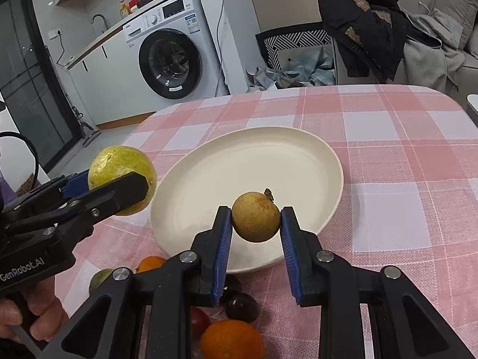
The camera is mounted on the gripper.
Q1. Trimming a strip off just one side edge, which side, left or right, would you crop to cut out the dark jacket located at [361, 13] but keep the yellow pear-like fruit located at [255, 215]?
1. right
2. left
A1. 1. right

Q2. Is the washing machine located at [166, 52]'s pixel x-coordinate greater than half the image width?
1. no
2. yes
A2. 1. no

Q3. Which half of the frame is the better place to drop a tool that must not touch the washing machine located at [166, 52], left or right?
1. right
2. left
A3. 1. right

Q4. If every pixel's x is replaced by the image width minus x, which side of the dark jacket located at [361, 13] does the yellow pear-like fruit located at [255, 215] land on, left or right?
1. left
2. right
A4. 2. right

